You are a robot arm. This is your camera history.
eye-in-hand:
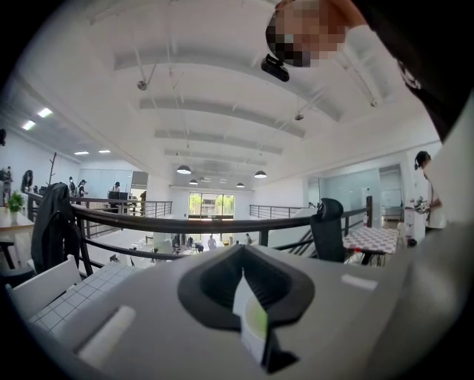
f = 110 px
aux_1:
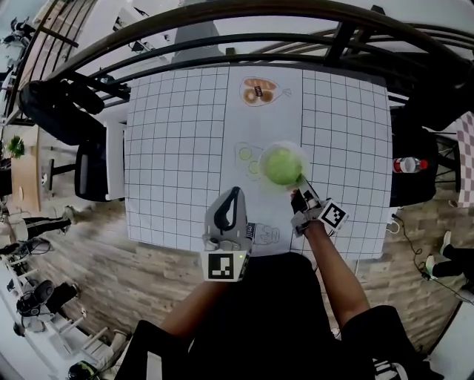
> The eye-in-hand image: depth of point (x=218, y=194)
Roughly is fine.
Approx. 6.3 m.
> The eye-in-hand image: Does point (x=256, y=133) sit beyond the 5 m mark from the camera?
No.
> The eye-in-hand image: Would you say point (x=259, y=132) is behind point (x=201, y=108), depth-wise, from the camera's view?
Yes.
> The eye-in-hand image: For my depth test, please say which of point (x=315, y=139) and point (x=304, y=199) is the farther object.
Point (x=304, y=199).
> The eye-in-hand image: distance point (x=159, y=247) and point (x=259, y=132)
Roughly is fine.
Approx. 6.6 m.
